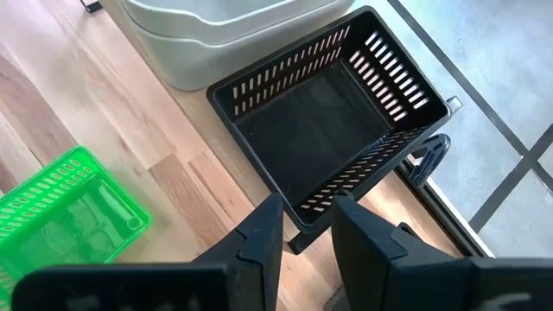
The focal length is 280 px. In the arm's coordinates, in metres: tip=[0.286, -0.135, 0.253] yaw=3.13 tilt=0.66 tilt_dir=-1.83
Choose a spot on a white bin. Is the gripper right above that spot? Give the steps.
White bin: at (193, 61)
Going straight down, the gripper lands at: (250, 227)
Gap right in the picture ≈ -0.056 m
Gap up in the picture ≈ 0.094 m
Picture right, in the arm's axes = (cos(yaw), sin(yaw)) = (cos(3.13), sin(3.13)) = (-1.000, 0.012)
Picture up, in the arm's axes = (-sin(yaw), cos(yaw)) = (-0.012, -1.000)
Move = gap right × picture right + gap up × picture up = -0.056 × (-1.000, 0.012) + 0.094 × (-0.012, -1.000) = (0.055, -0.095) m
Target = tip + move = (0.286, -0.135) + (0.055, -0.095) = (0.341, -0.230) m
Length of the move = √(0.055² + (-0.095)²) = 0.110 m
Lined up (within 0.02 m)? 0.110 ≥ 0.02, so no
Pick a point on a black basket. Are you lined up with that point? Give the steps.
Black basket: at (333, 107)
Going straight down, the gripper lands at: (250, 227)
Gap right in the picture ≈ 0.058 m
Gap up in the picture ≈ 0.100 m
Picture right, in the arm's axes = (cos(yaw), sin(yaw)) = (cos(3.13), sin(3.13)) = (-1.000, 0.012)
Picture up, in the arm's axes = (-sin(yaw), cos(yaw)) = (-0.012, -1.000)
Move = gap right × picture right + gap up × picture up = 0.058 × (-1.000, 0.012) + 0.100 × (-0.012, -1.000) = (-0.059, -0.099) m
Target = tip + move = (0.286, -0.135) + (-0.059, -0.099) = (0.227, -0.234) m
Length of the move = √((-0.059)² + (-0.099)²) = 0.115 m
Lined up (within 0.02 m)? 0.115 ≥ 0.02, so no
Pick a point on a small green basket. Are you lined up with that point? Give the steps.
Small green basket: at (73, 219)
Going straight down, the gripper lands at: (250, 227)
Gap right in the picture ≈ -0.203 m
Gap up in the picture ≈ 0.007 m
Picture right, in the arm's axes = (cos(yaw), sin(yaw)) = (cos(3.13), sin(3.13)) = (-1.000, 0.012)
Picture up, in the arm's axes = (-sin(yaw), cos(yaw)) = (-0.012, -1.000)
Move = gap right × picture right + gap up × picture up = -0.203 × (-1.000, 0.012) + 0.007 × (-0.012, -1.000) = (0.203, -0.009) m
Target = tip + move = (0.286, -0.135) + (0.203, -0.009) = (0.489, -0.144) m
Length of the move = √(0.203² + (-0.009)²) = 0.203 m
Lined up (within 0.02 m)? 0.203 ≥ 0.02, so no
